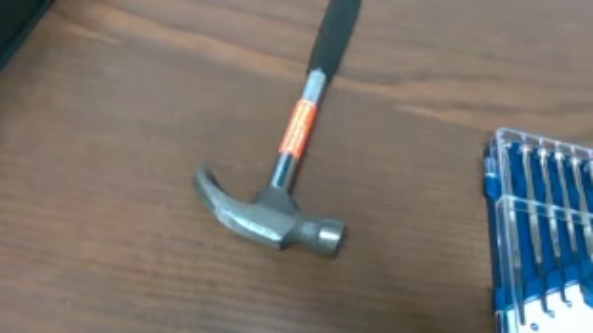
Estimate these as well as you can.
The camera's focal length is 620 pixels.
The hammer near (288,155) sits 28 centimeters from the camera.
The point at (553,120) sits 34 centimeters from the camera.
The blue drill-bit case near (574,265) sits 26 centimeters from the camera.
The point at (46,240) sits 24 centimeters from the camera.
The point at (199,200) sits 27 centimeters from the camera.
The point at (157,33) sits 33 centimeters from the camera.
As the crow flies, the hammer near (288,155) to the point at (460,73) is 13 centimeters.
The z-distance from the camera to the point at (532,86) is 36 centimeters.
